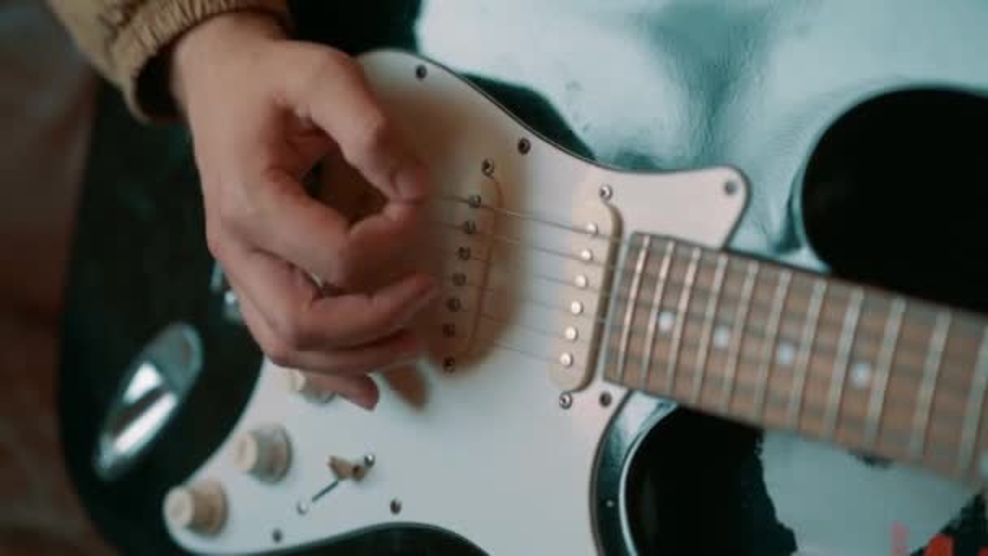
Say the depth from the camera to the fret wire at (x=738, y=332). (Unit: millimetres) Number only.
601
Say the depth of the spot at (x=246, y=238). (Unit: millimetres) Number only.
665
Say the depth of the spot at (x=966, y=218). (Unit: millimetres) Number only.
596
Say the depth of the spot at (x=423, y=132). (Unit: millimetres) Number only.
696
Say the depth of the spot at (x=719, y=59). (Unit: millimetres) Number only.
629
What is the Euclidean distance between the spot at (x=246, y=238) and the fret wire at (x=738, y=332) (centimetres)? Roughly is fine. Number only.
20
